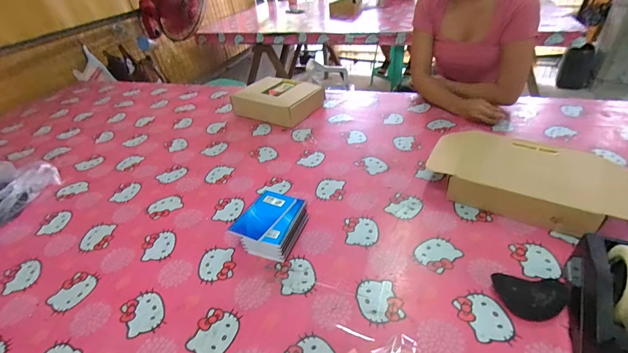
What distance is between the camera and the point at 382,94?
1244mm

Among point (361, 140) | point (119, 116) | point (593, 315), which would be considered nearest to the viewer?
point (593, 315)

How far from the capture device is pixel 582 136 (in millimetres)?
886

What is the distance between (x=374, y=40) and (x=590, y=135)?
139.7 centimetres

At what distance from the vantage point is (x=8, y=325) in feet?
1.882

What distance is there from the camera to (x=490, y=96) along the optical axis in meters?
0.984

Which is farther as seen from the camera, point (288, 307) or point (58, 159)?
point (58, 159)

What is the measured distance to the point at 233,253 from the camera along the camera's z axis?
65.8 cm

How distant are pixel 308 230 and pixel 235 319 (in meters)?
0.227

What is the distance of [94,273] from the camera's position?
64.5 cm

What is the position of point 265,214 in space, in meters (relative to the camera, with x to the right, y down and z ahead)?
(-0.101, 0.078, 0.660)

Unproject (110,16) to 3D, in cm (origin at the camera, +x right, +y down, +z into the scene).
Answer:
(-121.9, -96.4, 190.6)

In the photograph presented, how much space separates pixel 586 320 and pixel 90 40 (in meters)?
2.219

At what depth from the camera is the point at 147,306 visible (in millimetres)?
576

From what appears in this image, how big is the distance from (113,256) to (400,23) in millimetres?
2218

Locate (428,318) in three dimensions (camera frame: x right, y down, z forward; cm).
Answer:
(18.5, 23.0, 51.2)

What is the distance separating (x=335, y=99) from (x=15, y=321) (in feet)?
3.524

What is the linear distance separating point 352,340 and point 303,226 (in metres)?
0.259

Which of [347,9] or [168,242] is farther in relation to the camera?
[347,9]

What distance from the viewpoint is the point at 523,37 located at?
92.9cm

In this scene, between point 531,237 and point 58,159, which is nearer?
point 531,237

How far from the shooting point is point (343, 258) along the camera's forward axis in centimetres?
62.1

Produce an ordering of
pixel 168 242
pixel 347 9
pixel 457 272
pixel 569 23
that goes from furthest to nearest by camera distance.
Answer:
pixel 347 9, pixel 569 23, pixel 168 242, pixel 457 272
